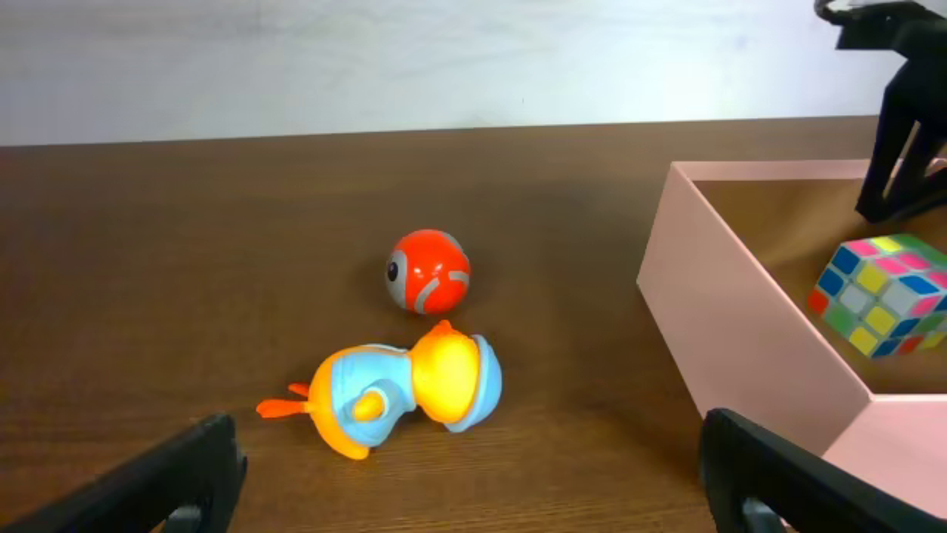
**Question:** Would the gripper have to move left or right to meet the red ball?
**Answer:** Left.

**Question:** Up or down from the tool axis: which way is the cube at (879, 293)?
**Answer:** Down.

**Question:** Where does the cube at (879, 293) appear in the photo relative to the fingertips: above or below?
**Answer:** Above.

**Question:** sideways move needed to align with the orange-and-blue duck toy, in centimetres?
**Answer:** Left by 4.9 cm.

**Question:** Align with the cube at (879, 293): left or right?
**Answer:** Right.

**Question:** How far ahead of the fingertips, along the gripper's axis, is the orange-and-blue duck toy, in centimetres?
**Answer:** 11.8 cm.

